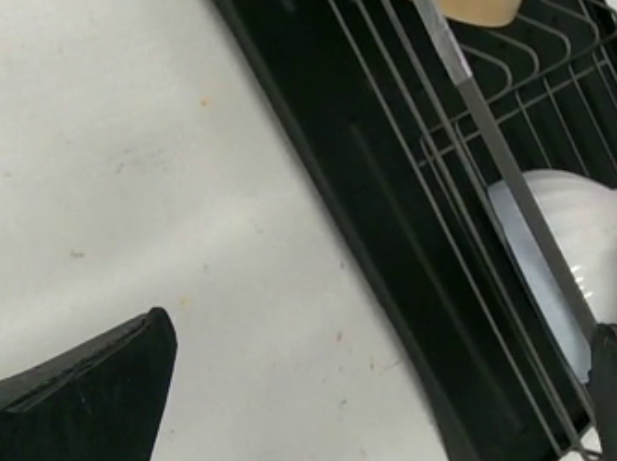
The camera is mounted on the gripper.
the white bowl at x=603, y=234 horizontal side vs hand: right
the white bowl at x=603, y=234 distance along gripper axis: 15 centimetres
